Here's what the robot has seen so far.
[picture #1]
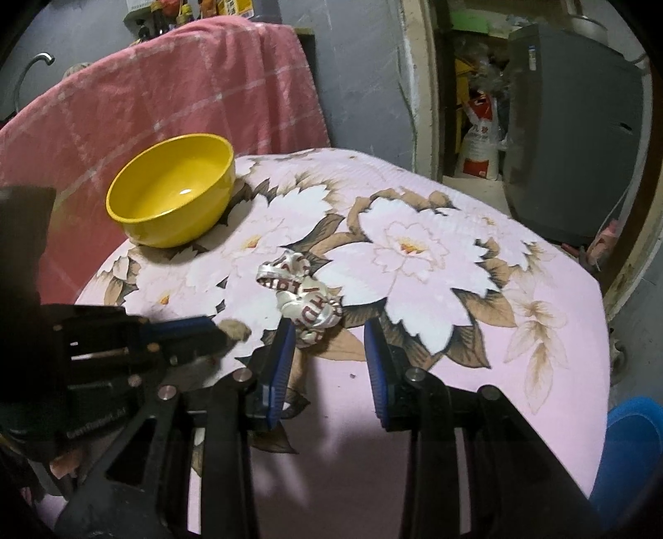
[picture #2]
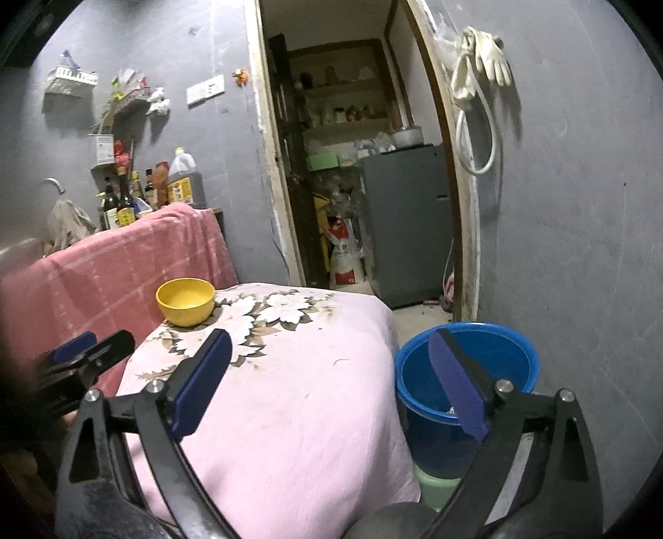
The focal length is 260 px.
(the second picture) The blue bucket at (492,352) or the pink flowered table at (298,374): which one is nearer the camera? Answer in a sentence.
Checking the blue bucket at (492,352) against the pink flowered table at (298,374), the one with less depth is the pink flowered table.
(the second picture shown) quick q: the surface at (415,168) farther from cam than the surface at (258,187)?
Yes.
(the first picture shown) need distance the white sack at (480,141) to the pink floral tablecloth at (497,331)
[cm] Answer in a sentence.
A string stretched from the white sack at (480,141) to the pink floral tablecloth at (497,331) would measure 136.7 centimeters.
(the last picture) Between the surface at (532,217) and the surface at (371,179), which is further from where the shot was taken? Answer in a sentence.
For the surface at (371,179) versus the surface at (532,217), the deeper object is the surface at (371,179).
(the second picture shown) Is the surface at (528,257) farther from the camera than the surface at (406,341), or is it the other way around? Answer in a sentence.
Between the surface at (528,257) and the surface at (406,341), the greater distance from the camera belongs to the surface at (406,341).
